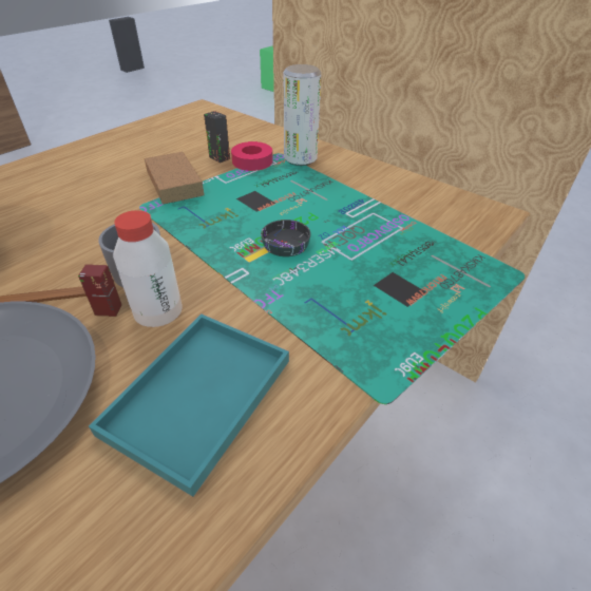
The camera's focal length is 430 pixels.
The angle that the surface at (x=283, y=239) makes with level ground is 0°.
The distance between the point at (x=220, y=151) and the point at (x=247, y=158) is 5.4 cm.
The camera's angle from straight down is 48°.
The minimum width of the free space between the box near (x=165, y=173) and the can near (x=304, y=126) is 14.7 cm.
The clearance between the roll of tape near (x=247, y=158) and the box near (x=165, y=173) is 6.8 cm.
